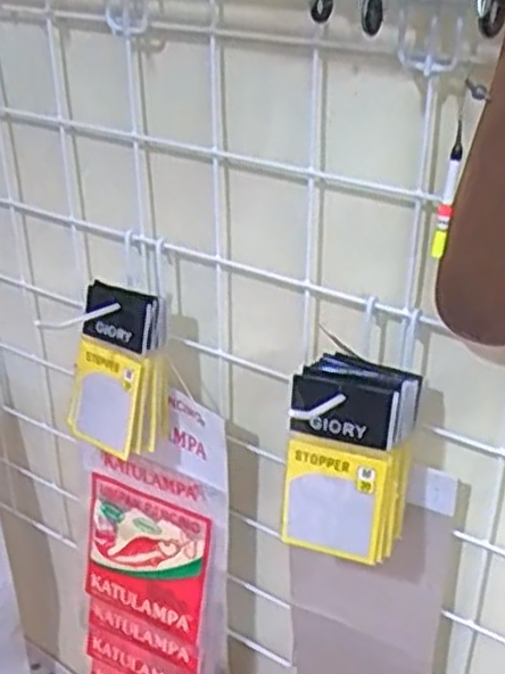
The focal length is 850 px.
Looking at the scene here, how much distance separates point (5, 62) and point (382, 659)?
45.0 cm

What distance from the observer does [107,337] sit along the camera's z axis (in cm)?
51.1

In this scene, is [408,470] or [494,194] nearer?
[494,194]

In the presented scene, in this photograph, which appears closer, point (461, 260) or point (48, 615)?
point (461, 260)

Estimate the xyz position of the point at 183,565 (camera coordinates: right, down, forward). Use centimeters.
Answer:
(-4.6, 15.3, 55.9)

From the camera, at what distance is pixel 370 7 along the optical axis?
1.113ft

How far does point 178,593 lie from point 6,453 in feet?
0.774

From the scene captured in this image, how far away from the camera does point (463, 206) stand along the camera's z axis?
0.376m

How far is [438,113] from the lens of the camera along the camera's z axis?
15.31 inches

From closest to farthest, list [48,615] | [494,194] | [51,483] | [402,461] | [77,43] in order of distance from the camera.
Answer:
[494,194] → [402,461] → [77,43] → [51,483] → [48,615]

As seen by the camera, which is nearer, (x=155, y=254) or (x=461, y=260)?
(x=461, y=260)

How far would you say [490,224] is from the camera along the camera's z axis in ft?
1.207

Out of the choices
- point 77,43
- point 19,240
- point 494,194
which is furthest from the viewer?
point 19,240

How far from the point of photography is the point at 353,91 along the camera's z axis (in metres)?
0.414

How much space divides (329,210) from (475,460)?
0.151 meters

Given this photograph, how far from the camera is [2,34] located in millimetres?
555

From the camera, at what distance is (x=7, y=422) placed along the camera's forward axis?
2.319ft

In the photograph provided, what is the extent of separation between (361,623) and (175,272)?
243 millimetres

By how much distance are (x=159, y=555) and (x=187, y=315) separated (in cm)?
16.5

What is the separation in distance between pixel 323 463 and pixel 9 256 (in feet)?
1.071

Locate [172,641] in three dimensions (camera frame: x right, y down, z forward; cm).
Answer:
(-5.7, 21.4, 58.2)

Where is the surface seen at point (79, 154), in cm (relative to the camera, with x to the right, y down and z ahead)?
(-10.7, -11.2, 54.3)

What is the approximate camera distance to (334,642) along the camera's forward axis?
0.534 metres
